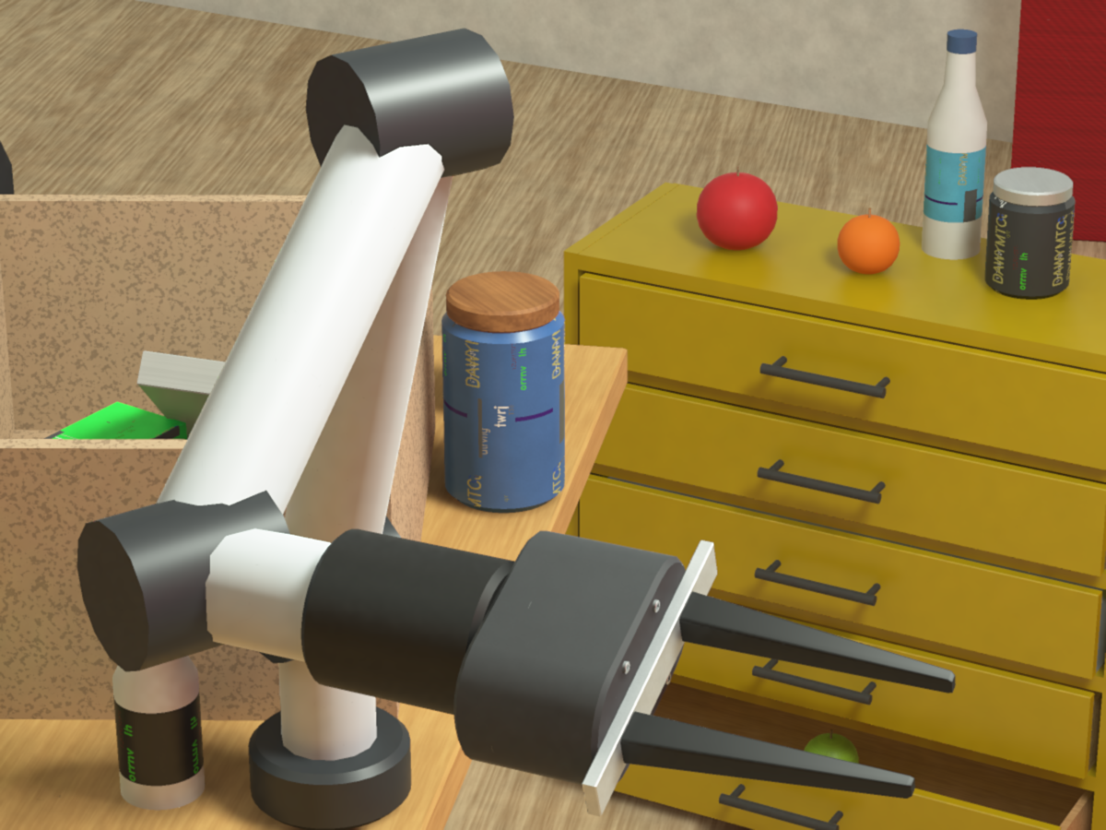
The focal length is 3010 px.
### the camera and the bottle at pixel (159, 735) less than 1.1m apart?
a: No
b: Yes
a: No

### distance camera the point at (370, 588)
a: 0.7m
b: 1.2m
b: 1.2m

### How much distance lies between the point at (164, 757) and the point at (364, 548), point to point?
a: 0.2m
b: 0.4m
b: 0.4m

### which one is more distant the jar at pixel (503, 391) or the point at (405, 649)
a: the point at (405, 649)
b: the jar at pixel (503, 391)
b: the jar at pixel (503, 391)

### Compare the point at (52, 265) with the point at (164, 757): which one is closer to the camera?
a: the point at (164, 757)
b: the point at (52, 265)
a: the point at (164, 757)

### For this image, determine the depth of the point at (643, 541).
a: 7.3m
b: 4.8m
c: 3.2m
c: 3.2m

